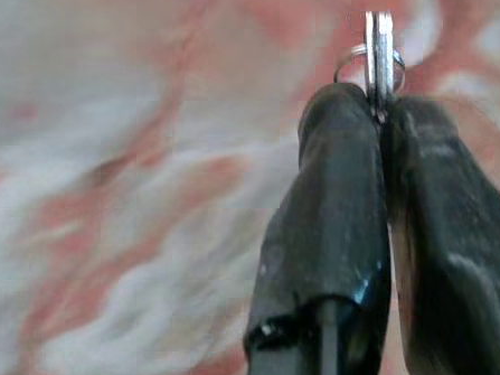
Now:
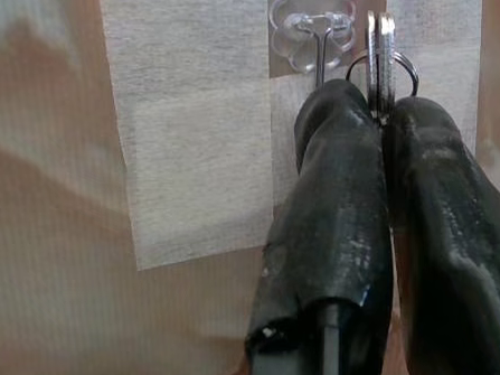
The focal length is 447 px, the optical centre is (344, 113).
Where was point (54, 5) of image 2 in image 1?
out of view
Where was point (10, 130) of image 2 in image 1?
out of view
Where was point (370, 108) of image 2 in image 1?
moved
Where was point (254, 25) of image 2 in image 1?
out of view
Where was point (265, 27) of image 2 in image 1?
out of view
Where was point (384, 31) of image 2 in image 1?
moved
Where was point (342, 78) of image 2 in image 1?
moved
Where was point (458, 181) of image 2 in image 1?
on the gripper
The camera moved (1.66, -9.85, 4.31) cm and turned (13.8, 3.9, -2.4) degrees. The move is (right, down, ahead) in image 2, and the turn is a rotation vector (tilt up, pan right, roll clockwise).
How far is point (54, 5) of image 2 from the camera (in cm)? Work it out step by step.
Same point in image 1: out of view, so can't triangulate
Depth by eye ≈ 8.6 cm
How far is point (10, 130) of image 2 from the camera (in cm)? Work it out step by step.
Same point in image 1: out of view, so can't triangulate
Depth by eye ≈ 8.9 cm
